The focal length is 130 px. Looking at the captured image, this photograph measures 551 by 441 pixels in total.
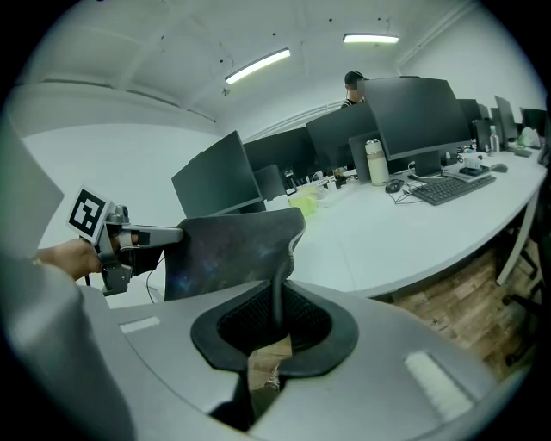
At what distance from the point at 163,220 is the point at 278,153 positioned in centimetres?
185.0

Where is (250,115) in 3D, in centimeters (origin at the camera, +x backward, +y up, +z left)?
(-291.2, 275.4, 68.4)

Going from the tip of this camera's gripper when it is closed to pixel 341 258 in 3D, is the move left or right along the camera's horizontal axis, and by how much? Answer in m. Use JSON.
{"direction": "right", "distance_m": 0.135}

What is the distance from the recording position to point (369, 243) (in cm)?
23.7

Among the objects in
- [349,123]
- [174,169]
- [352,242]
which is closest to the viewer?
[352,242]

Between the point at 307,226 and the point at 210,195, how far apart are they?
19.44 inches

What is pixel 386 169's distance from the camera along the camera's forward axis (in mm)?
459

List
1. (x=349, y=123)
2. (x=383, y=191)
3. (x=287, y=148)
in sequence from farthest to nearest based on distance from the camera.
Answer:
(x=287, y=148) > (x=349, y=123) > (x=383, y=191)

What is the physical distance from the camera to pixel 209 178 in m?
0.573

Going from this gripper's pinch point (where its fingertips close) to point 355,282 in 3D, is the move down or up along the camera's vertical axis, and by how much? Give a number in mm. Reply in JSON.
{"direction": "down", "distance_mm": 49}

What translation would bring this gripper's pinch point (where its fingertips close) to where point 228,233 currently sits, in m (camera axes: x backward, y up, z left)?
(-0.079, 0.030, 0.064)

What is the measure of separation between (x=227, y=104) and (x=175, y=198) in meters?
3.122

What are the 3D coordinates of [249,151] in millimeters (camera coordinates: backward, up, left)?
(-805, 454, 183)

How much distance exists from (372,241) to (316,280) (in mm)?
148

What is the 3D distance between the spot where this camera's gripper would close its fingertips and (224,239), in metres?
0.105

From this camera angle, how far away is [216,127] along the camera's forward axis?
3.139m

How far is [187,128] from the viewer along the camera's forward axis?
2.141 metres

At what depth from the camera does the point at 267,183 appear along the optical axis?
69.9 centimetres

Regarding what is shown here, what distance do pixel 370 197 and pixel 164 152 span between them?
276.6 centimetres

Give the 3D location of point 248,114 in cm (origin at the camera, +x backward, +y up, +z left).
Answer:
(-290.9, 282.2, 75.9)

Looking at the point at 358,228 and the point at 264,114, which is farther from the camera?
the point at 264,114

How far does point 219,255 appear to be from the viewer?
17.1 centimetres

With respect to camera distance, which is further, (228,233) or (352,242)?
(352,242)

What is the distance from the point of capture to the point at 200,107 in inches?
97.16

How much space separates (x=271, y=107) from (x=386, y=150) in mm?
3562

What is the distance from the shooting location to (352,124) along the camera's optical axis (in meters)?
0.632

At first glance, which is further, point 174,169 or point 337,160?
point 174,169
